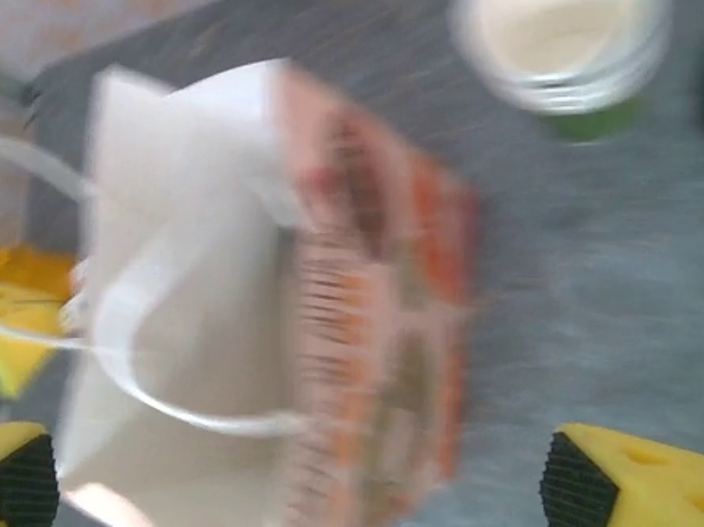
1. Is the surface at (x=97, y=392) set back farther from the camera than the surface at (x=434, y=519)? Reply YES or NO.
NO.
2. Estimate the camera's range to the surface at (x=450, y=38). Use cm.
About 50.9 centimeters.
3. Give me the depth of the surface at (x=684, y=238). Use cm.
About 41.8 centimeters.
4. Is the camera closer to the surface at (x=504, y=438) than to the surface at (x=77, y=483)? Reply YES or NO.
NO.
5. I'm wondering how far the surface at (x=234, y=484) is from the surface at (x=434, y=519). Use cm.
About 22.0 centimeters.
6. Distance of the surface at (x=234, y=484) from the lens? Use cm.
About 29.2 centimeters.
